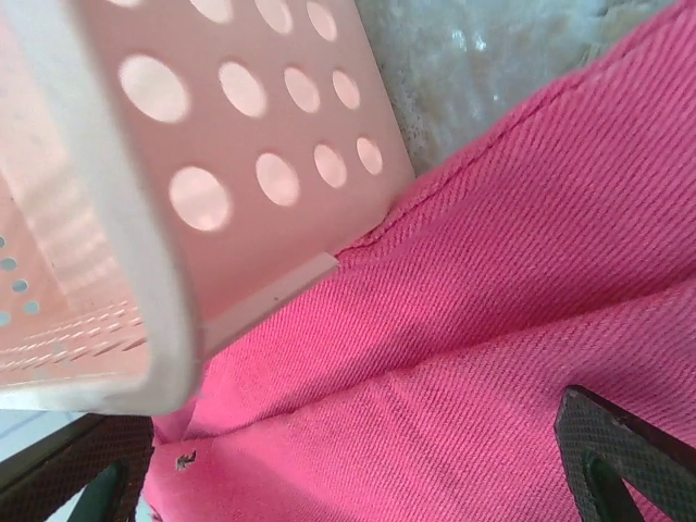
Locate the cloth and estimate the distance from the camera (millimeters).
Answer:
(489, 273), 110 millimeters

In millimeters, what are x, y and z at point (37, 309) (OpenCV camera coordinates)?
(-183, 26, 250)

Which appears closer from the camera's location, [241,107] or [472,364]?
[241,107]

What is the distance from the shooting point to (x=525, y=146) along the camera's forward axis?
95 mm

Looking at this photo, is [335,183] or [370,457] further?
[370,457]

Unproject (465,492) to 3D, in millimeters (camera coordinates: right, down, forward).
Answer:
(37, 71, 132)

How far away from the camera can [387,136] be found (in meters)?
0.109

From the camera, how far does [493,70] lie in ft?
0.306

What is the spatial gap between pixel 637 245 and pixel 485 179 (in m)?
0.035

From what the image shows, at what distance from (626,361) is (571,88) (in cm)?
6.1

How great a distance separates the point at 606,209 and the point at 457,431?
2.95 inches

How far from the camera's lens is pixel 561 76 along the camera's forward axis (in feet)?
0.288

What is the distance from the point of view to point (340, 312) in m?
0.138

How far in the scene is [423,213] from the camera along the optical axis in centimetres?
11.1

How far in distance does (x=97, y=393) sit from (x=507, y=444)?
105mm

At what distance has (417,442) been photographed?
13.6 cm

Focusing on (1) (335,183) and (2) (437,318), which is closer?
(1) (335,183)

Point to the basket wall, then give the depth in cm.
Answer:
[251,131], 6.6 cm

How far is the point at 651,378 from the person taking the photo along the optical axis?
3.71 inches
